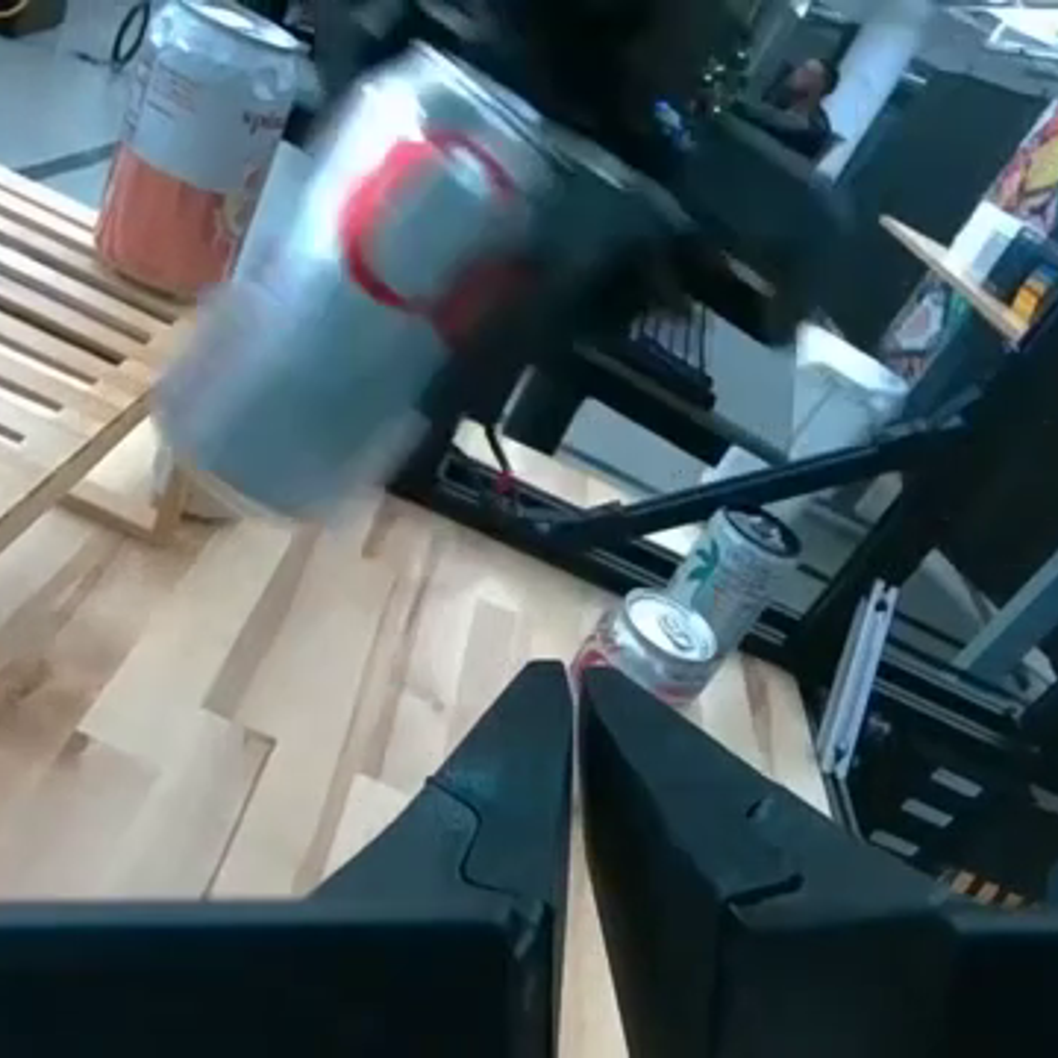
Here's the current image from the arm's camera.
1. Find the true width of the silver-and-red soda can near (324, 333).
2.1 inches
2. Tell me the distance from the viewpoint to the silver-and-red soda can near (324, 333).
9.2 inches
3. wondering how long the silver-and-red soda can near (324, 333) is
4.8 inches
